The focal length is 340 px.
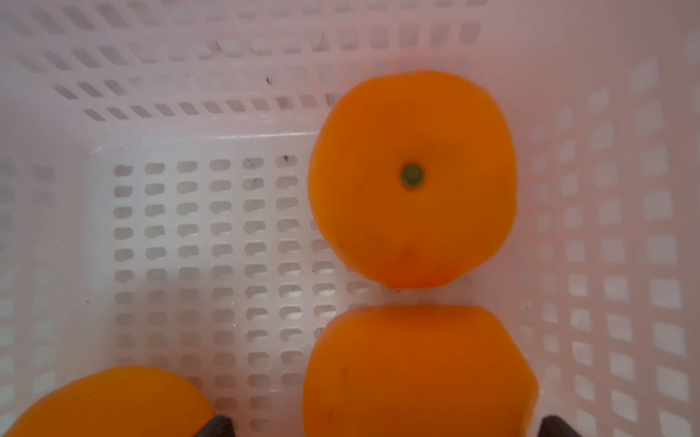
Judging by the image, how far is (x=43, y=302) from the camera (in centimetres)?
15.7

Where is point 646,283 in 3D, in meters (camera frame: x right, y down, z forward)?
(0.078, 0.016, 0.081)

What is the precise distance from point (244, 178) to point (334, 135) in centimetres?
7.6

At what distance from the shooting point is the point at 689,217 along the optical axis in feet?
0.23

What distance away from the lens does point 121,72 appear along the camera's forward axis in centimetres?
14.2

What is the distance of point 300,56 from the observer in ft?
0.43

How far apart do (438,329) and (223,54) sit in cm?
11.7

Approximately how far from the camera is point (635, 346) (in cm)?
8.5

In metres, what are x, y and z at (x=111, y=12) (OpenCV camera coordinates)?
(-0.074, -0.060, 0.121)

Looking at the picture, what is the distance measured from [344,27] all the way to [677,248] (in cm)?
11.4

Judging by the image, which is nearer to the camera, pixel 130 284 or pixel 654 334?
pixel 654 334

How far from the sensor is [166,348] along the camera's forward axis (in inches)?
6.59

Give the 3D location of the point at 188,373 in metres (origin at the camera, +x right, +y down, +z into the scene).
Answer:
(-0.075, 0.068, 0.164)

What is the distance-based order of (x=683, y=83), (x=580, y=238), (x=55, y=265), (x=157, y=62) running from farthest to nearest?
(x=55, y=265)
(x=157, y=62)
(x=580, y=238)
(x=683, y=83)

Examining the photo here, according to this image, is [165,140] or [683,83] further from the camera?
[165,140]

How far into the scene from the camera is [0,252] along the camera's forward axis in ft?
0.48

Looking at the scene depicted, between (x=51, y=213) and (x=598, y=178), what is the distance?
215 millimetres

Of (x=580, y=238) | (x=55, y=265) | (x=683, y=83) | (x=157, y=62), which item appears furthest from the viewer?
(x=55, y=265)

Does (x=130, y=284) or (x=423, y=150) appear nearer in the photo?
(x=423, y=150)

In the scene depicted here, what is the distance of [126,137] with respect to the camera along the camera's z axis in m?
0.17

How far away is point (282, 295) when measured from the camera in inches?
6.35

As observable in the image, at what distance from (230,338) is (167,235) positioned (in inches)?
2.15
